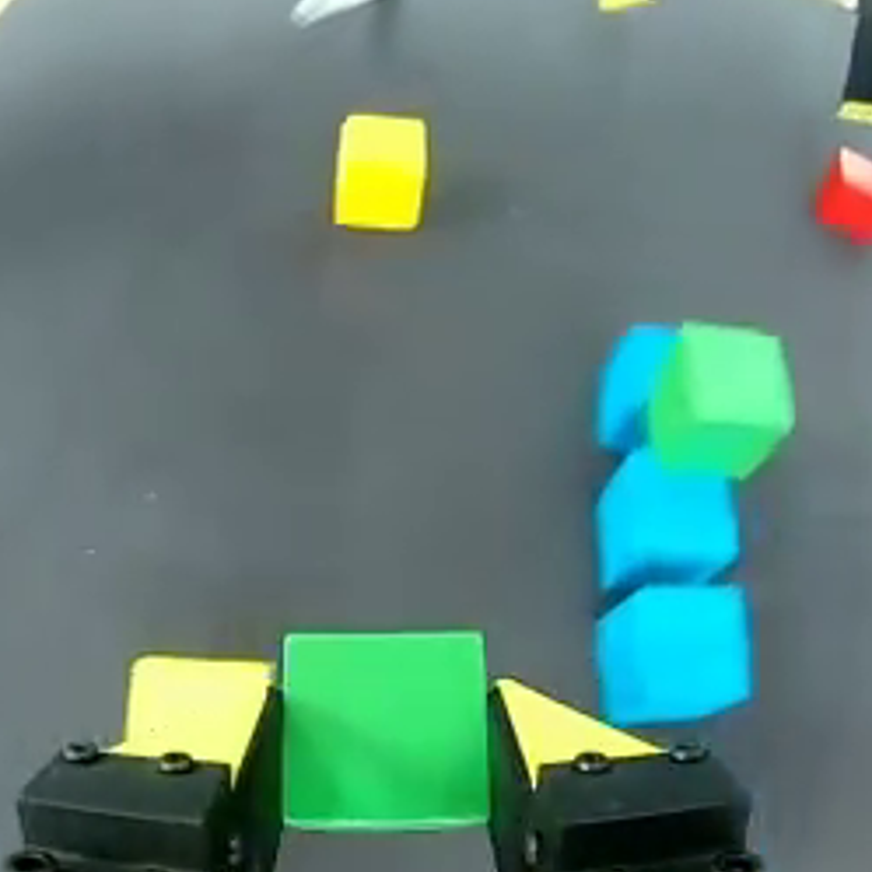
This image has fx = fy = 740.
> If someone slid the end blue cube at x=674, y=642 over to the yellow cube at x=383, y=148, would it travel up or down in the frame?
up
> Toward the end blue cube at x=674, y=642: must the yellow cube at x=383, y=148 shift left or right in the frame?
right
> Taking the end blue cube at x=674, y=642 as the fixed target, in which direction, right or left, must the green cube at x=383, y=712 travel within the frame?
right
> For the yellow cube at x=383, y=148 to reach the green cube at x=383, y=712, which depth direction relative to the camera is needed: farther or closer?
closer
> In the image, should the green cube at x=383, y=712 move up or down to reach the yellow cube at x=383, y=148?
up
